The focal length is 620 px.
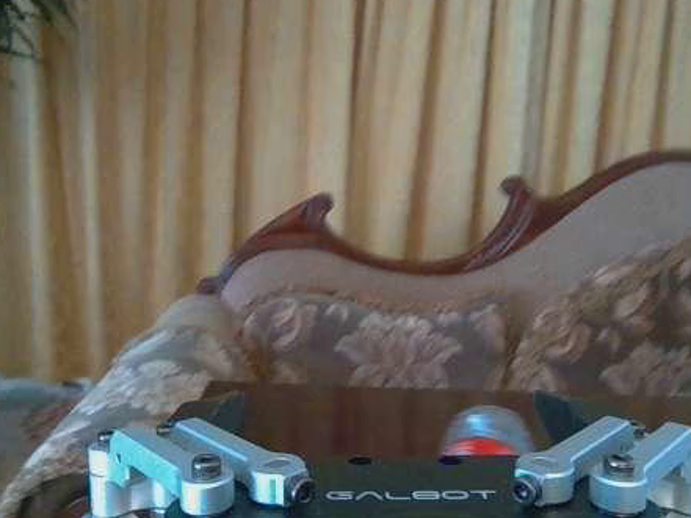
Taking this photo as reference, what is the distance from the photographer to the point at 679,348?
1.538 meters

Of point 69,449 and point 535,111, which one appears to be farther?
point 535,111

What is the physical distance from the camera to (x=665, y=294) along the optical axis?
5.107 ft

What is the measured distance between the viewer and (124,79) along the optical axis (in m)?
2.199

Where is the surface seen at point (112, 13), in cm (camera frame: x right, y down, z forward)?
(-80.9, -85.5, 215.3)

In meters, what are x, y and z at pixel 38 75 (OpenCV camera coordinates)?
(-1.072, -0.641, 2.171)

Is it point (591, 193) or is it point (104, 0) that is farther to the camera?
point (104, 0)

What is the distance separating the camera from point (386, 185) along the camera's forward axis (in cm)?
230.7

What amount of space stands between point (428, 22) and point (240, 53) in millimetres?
681

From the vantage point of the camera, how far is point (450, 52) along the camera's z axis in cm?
222.4

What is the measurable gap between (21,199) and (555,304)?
1.869m

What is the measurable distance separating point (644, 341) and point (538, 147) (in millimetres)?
985

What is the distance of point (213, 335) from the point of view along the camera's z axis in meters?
1.442

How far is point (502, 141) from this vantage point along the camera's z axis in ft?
7.403

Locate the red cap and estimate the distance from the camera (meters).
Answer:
(483, 431), 0.409 meters

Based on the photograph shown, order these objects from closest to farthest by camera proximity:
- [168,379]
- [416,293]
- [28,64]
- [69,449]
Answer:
1. [69,449]
2. [168,379]
3. [416,293]
4. [28,64]

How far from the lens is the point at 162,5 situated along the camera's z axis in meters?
2.156

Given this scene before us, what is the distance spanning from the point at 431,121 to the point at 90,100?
1.226 m
